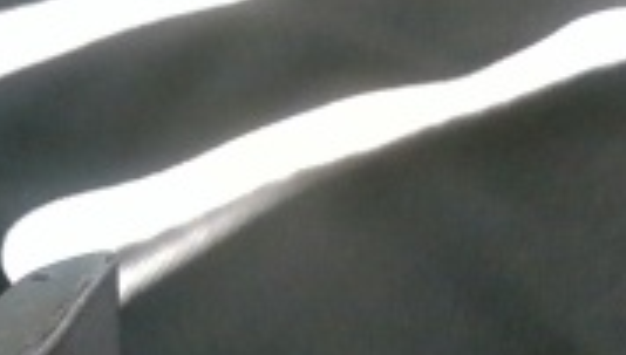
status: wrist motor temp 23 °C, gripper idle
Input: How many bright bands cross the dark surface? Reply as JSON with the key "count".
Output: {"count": 2}
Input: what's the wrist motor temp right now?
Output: The wrist motor is at 23 °C.
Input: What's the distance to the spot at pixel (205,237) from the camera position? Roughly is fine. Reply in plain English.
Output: 148 millimeters or so.
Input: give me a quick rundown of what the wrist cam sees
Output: It's a blurry close-up of a dark grey surface that looks like fabric, with bright, overexposed strips running diagonally across it. A dark grey piece, possibly part of the gripper, pokes in at the lower left.
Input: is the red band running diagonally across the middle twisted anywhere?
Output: The band across the middle is white, not red.
